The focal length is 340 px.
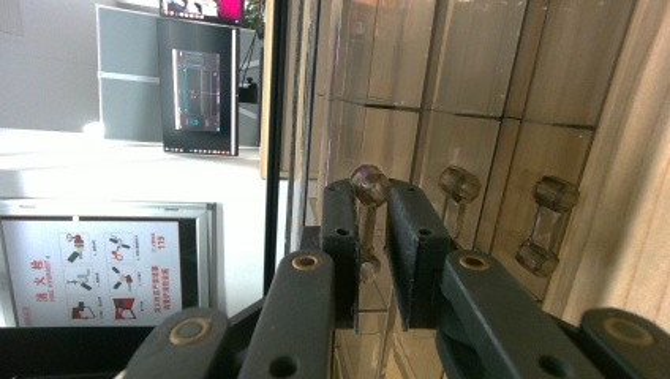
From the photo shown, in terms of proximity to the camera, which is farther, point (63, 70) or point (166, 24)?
point (63, 70)

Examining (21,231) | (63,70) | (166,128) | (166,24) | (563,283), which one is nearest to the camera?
(563,283)

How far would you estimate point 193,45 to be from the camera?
1.62m

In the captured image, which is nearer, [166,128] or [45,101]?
[166,128]

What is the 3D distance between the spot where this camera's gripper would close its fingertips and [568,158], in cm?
7.9

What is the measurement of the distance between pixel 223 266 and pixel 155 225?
32.3 cm

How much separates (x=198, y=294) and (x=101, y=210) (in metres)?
0.52

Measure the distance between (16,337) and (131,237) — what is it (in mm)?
565

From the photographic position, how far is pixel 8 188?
4.266 ft

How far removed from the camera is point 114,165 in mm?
1384

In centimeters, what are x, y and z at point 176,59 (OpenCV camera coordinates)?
(-76.3, -62.5, 163.2)

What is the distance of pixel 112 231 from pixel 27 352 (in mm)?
562

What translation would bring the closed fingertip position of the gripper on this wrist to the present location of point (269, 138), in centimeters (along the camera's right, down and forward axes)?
(-21.8, -17.0, 96.9)

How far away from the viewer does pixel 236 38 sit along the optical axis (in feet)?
5.36

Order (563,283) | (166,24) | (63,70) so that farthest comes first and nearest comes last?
(63,70), (166,24), (563,283)

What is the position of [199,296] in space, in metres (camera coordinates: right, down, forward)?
(-0.595, 0.468, 1.500)

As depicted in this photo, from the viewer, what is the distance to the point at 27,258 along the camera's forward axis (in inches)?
54.10

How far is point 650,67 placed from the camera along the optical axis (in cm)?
10.8

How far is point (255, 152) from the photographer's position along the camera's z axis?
1.89m

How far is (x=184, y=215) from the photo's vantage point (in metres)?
1.39

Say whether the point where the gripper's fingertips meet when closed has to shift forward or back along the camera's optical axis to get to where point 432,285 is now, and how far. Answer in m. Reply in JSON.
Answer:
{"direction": "back", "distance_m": 0.036}

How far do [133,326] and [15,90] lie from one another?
1.53 m

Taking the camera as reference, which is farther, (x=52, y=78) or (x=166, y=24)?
(x=52, y=78)

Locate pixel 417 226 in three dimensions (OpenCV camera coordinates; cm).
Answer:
(1.9, 0.9, 7.9)

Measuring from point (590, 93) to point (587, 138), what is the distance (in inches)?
0.62

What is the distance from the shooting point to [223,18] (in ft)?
5.23

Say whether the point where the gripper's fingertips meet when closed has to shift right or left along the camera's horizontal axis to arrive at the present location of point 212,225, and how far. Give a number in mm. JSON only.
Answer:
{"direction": "left", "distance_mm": 521}
